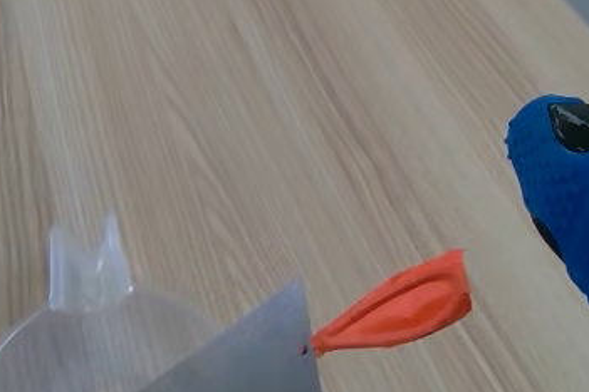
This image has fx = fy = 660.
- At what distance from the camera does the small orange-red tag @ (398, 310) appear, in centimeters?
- Around 17.5 centimeters.
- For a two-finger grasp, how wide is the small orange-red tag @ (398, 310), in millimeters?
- Just about 16 millimeters.
